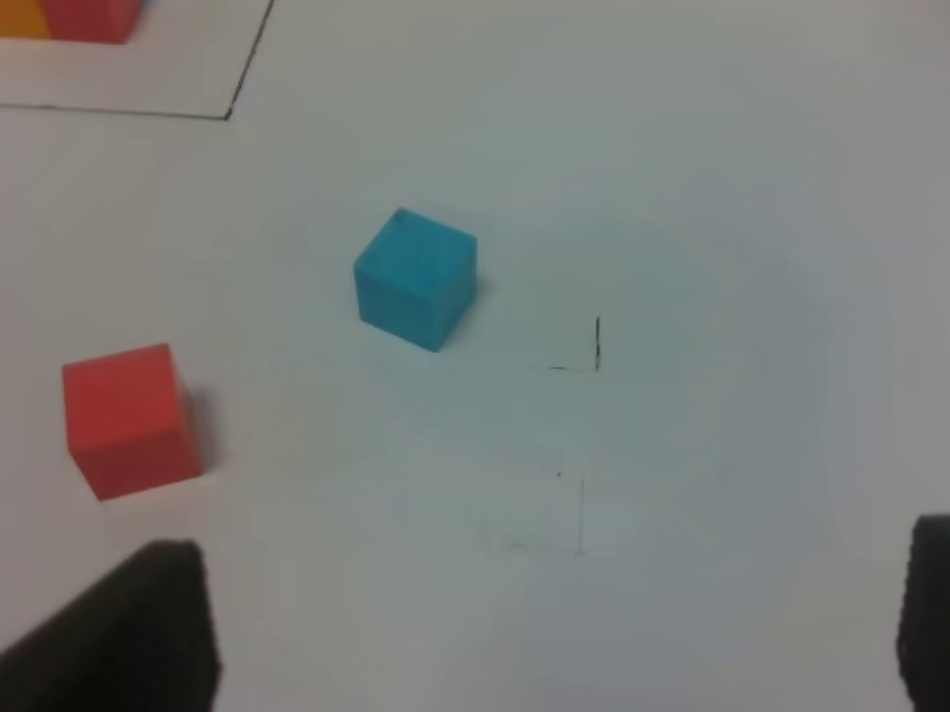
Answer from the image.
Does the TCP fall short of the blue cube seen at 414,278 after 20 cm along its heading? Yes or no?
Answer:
yes
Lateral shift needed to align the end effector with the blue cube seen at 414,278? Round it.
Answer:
Estimate: 0.04 m left.
